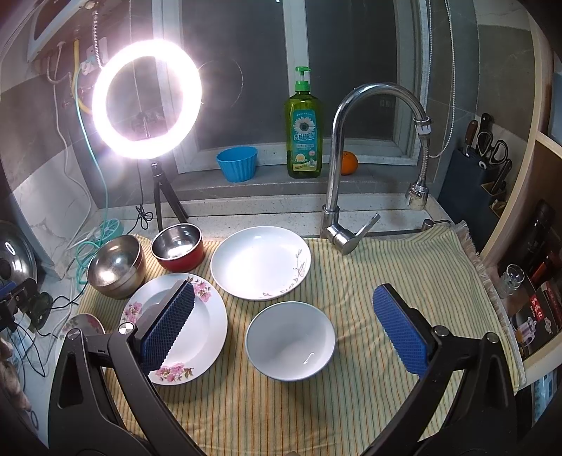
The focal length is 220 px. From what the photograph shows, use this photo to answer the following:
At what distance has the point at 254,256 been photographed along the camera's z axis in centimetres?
42.2

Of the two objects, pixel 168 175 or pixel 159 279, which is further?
pixel 168 175

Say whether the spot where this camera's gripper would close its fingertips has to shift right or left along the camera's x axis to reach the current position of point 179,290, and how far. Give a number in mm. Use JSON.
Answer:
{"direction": "left", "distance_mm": 51}

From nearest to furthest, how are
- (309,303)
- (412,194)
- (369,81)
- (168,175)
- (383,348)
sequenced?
(383,348)
(309,303)
(412,194)
(369,81)
(168,175)

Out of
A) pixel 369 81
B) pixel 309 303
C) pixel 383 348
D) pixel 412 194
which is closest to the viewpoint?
pixel 383 348

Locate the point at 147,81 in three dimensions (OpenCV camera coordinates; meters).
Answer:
(-0.335, -0.351, 0.378)

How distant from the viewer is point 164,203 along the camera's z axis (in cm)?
58.5

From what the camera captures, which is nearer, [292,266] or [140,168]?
[292,266]

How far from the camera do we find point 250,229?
447 millimetres

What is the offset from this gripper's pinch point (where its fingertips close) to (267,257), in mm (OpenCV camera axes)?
(-29, 33, 287)

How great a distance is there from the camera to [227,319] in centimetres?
28.6

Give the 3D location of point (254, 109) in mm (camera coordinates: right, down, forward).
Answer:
(-80, -323, 561)

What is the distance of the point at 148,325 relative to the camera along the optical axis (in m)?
0.068

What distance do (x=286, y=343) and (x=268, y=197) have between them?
37.8 cm

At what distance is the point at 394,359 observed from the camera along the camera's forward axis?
0.785 ft

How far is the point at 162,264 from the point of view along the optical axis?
1.181 feet

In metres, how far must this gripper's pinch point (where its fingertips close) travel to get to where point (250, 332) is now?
0.161

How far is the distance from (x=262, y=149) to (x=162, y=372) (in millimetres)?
596

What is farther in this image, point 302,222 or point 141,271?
point 302,222

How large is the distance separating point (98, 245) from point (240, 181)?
48.2 cm

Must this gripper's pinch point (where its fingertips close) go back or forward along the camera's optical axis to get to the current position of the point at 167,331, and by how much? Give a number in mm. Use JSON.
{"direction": "back", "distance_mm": 52}

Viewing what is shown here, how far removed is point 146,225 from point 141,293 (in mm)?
327

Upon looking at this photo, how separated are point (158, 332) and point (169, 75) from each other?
1.852 feet

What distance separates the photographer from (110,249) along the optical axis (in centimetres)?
36.5

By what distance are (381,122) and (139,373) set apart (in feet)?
2.492

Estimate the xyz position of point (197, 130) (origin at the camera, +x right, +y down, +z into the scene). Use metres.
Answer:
(-0.258, -0.281, 0.586)

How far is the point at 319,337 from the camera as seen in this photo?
9.87 inches
